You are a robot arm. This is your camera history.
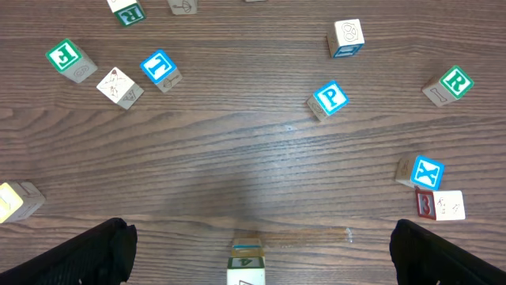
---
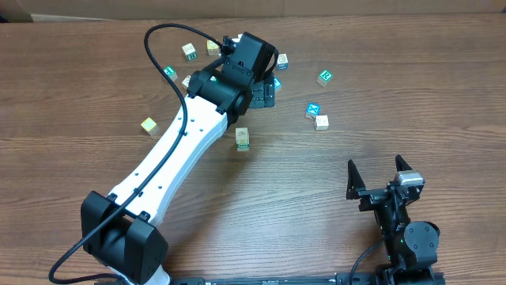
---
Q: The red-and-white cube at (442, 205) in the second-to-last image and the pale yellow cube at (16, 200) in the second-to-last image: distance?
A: Close to 43.5 cm.
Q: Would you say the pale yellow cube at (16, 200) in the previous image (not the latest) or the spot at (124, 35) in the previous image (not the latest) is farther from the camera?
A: Farther: the spot at (124, 35) in the previous image (not the latest)
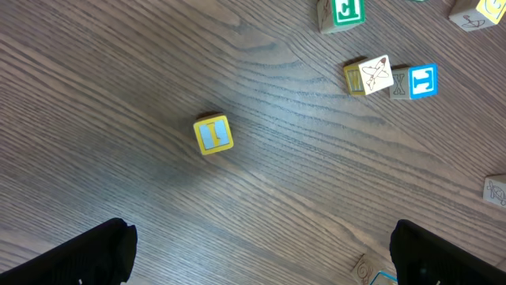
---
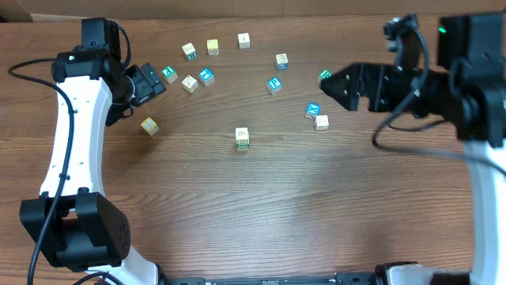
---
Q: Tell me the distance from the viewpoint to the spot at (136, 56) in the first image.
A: 31.1 cm, roughly.
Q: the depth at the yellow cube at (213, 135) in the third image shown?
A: Roughly 22.6 cm from the viewpoint.
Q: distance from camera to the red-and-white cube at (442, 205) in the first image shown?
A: 26.5 cm.
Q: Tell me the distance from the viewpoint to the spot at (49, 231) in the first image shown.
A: That's 28.1 cm.
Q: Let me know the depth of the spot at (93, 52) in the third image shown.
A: Approximately 22.7 cm.
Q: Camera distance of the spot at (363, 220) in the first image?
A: That's 29.0 cm.
